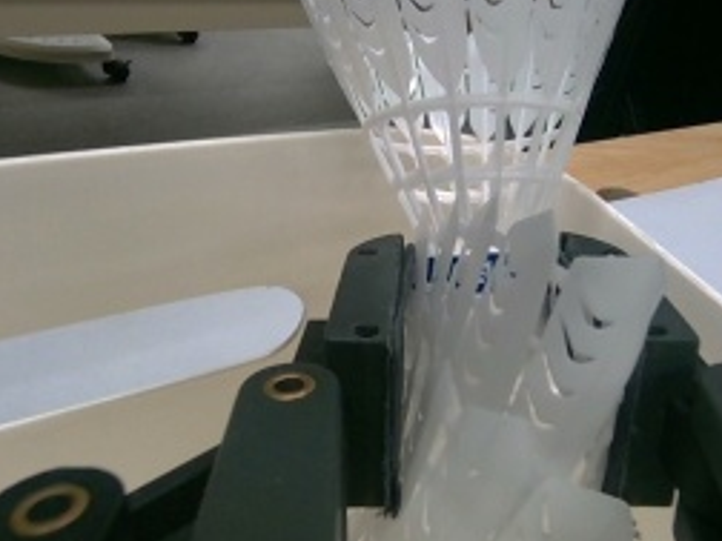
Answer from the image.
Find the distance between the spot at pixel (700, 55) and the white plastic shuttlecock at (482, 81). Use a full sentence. The distance separating the spot at pixel (700, 55) and the white plastic shuttlecock at (482, 81) is roughly 60.9 inches.
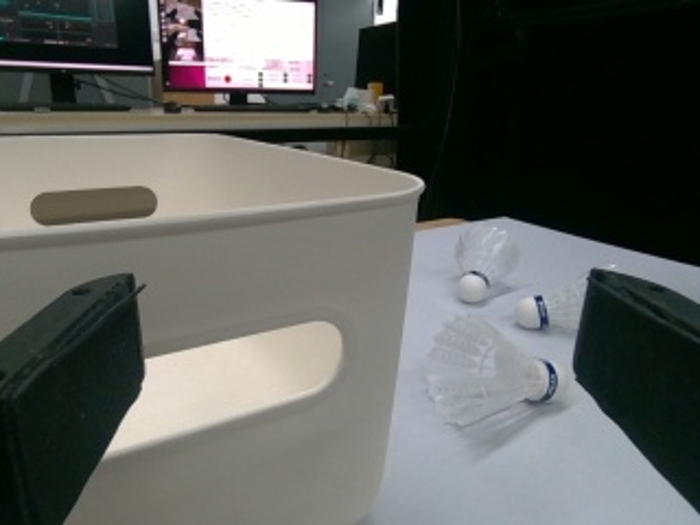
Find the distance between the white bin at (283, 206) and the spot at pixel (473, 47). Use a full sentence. The distance separating the white bin at (283, 206) and the spot at pixel (473, 47) is roughly 62.7 inches.
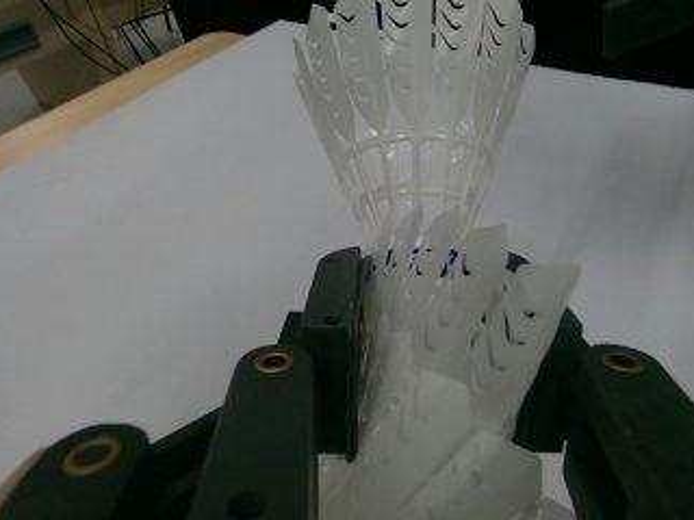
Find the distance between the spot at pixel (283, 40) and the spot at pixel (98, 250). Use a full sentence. The distance separating the spot at pixel (283, 40) and the spot at pixel (98, 250) is roughly 11.4 inches.
